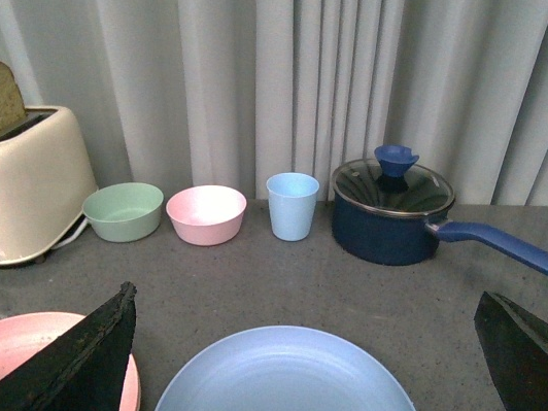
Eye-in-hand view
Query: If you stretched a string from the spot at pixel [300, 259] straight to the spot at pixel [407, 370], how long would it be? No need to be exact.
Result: 8 inches
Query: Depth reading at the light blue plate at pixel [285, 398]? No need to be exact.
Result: 15 inches
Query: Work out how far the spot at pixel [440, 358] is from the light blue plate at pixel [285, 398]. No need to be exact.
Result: 7 inches
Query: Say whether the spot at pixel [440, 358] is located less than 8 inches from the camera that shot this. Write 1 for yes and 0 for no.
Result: 0
